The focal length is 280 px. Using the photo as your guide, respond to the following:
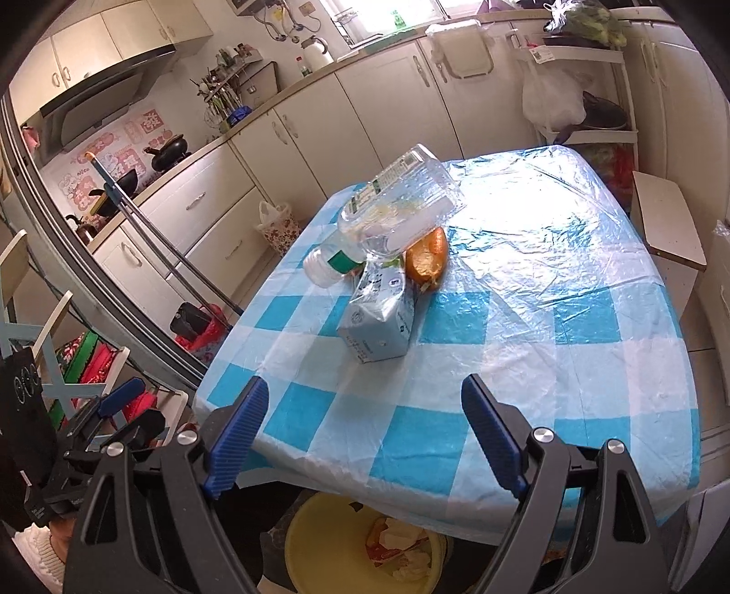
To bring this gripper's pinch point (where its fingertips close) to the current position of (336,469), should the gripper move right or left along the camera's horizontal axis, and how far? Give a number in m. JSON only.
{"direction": "left", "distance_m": 0.021}

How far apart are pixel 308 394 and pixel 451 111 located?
1.085m

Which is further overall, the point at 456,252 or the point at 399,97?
the point at 399,97

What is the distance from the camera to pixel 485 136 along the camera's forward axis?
0.865m

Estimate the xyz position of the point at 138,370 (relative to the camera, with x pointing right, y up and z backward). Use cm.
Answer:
(-50.4, -14.3, -46.5)

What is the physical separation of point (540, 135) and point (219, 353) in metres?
1.120

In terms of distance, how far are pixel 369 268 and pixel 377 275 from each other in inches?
0.49

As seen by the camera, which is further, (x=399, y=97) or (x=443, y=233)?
(x=399, y=97)

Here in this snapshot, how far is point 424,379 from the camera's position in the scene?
0.645 feet

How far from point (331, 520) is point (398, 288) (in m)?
0.383

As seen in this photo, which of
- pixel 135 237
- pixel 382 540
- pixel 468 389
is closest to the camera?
pixel 468 389

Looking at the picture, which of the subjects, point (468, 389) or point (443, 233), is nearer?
point (468, 389)

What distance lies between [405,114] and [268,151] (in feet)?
2.399

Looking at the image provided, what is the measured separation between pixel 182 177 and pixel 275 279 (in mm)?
1114

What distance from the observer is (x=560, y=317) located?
17.4 centimetres

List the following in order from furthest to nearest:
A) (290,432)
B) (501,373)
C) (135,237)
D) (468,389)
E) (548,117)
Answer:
1. (135,237)
2. (548,117)
3. (290,432)
4. (501,373)
5. (468,389)

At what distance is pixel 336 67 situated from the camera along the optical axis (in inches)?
32.14

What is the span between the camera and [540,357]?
164 mm

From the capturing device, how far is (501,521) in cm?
11.4

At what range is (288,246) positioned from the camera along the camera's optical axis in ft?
4.562

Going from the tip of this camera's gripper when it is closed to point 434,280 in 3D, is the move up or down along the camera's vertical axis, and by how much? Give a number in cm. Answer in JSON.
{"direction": "up", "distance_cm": 6.0}

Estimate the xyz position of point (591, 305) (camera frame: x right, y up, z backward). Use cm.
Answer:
(17.5, 0.1, -16.4)

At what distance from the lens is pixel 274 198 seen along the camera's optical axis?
1476mm

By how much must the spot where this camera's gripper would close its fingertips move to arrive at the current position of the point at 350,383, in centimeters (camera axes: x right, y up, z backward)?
(-1.3, -2.6, -9.4)

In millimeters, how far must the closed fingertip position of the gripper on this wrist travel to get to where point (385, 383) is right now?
83

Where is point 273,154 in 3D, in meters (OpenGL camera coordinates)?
(-0.469, 0.784, -1.241)

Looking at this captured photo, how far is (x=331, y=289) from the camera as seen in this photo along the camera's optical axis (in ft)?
1.072
